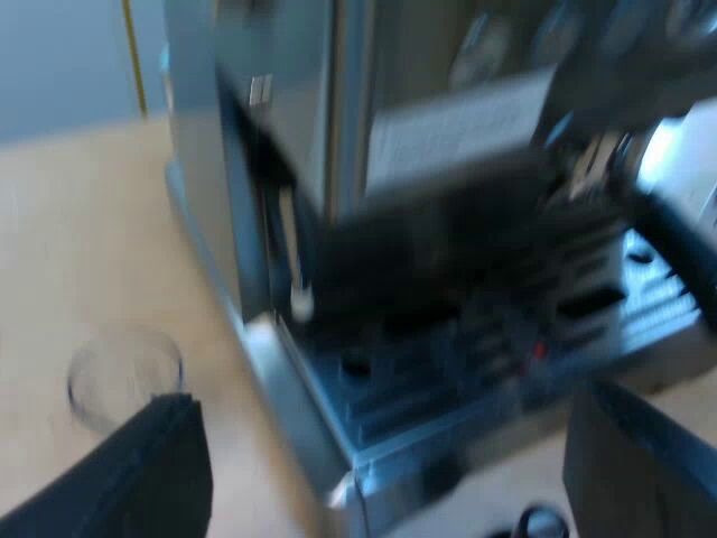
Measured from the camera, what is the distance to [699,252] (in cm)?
47.3

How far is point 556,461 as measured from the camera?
17.02 inches

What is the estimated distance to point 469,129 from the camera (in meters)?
0.234

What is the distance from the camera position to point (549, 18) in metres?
0.216

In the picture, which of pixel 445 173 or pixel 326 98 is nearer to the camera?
pixel 326 98

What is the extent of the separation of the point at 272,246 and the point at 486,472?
0.632 ft

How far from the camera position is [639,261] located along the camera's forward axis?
1.565 ft

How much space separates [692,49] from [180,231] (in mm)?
397

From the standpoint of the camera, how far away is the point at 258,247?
0.385m

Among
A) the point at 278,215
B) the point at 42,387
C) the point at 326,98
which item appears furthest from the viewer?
the point at 42,387

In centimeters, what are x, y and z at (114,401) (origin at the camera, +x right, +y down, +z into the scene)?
(-16.3, 7.5, 44.0)

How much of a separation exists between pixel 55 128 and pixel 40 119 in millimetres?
26

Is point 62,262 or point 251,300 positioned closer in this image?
point 251,300

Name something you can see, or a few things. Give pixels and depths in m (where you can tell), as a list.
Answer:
- measuring glass (123, 376)
- espresso machine (280, 123): 0.251 m

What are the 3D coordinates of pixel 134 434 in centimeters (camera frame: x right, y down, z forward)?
(-3.3, 2.1, 9.8)

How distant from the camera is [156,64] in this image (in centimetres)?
104.5

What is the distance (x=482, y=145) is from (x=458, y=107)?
0.023m

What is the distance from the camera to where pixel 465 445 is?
0.380 m
